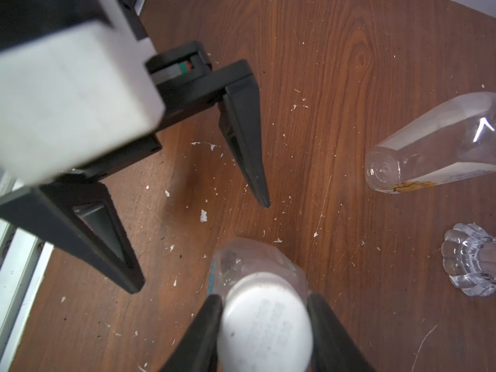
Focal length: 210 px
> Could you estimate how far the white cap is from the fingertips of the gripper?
From the end effector fingertips to the white cap it is 1.2 centimetres.
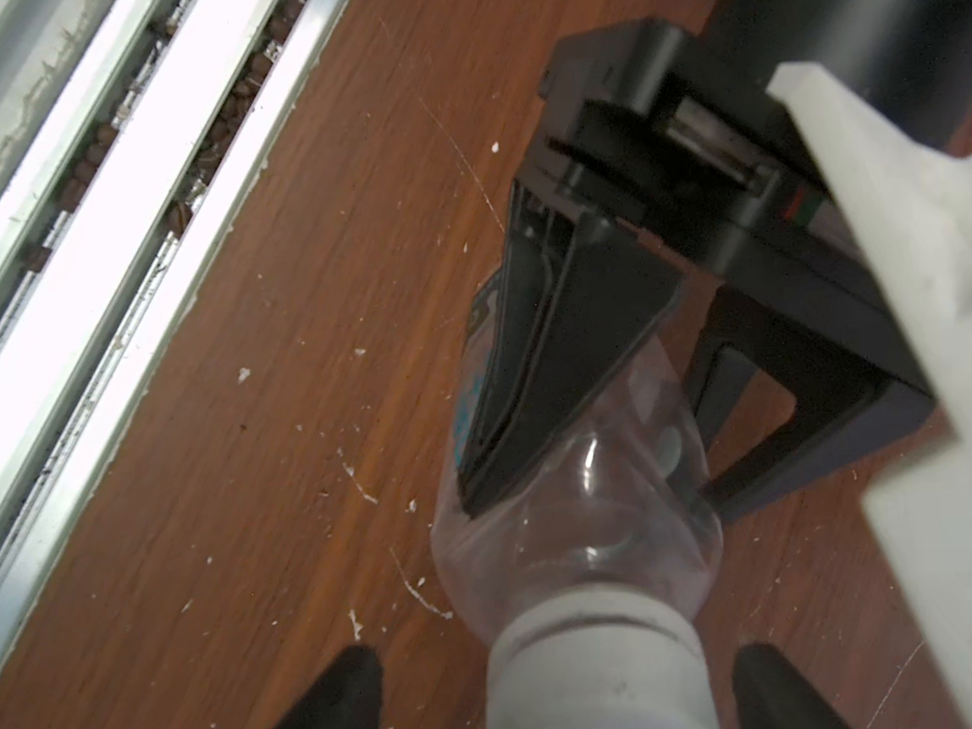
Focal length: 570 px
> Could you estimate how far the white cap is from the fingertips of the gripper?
From the end effector fingertips to the white cap it is 1.1 centimetres.
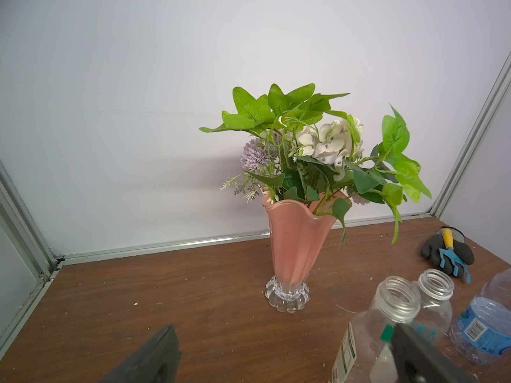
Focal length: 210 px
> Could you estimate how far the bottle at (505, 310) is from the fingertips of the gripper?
From the end effector fingertips to the bottle at (505, 310) it is 40.5 centimetres.
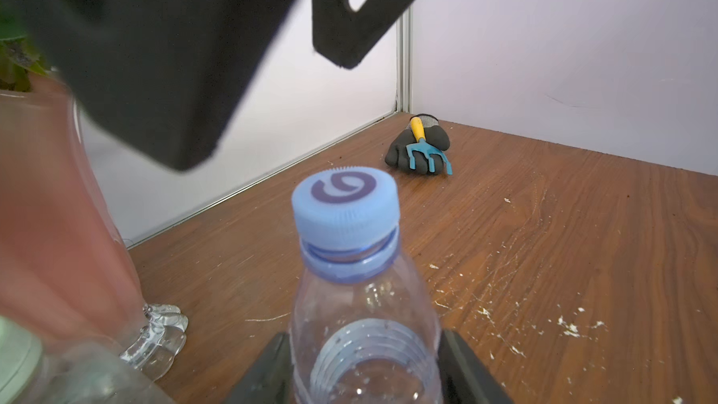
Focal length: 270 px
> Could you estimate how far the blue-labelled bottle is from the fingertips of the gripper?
From the end effector fingertips to the blue-labelled bottle it is 4.9 centimetres.
